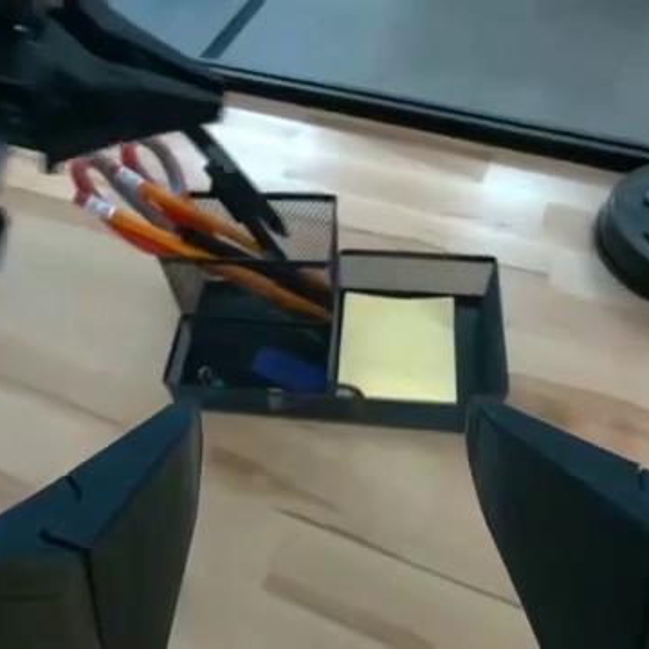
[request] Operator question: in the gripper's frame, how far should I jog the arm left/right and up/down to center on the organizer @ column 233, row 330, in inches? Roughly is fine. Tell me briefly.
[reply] Move 2 inches left and 4 inches down.
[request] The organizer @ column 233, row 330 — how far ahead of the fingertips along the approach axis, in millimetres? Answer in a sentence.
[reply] Projected onto the approach axis, the distance from the fingertips to the organizer @ column 233, row 330 comes to 301 millimetres.
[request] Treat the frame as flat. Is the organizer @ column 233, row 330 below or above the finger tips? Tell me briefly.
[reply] In the frame, the organizer @ column 233, row 330 is above the finger tips.
